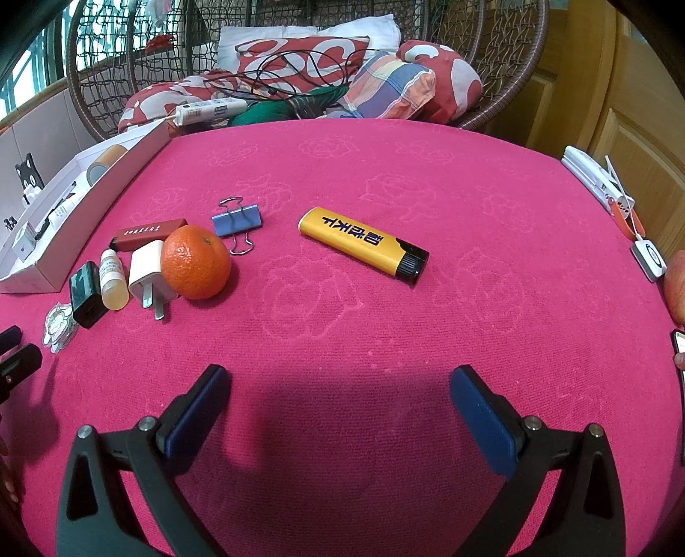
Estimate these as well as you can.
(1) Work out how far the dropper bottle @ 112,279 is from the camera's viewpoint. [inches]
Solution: 4.8 in.
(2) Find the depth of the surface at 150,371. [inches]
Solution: 4.3 in.
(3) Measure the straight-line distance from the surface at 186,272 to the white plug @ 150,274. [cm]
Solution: 2.9 cm.
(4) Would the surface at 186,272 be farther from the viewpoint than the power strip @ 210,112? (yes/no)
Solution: No.
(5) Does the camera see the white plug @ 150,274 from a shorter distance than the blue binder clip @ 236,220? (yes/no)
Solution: Yes.
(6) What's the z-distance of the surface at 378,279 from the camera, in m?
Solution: 0.145 m.
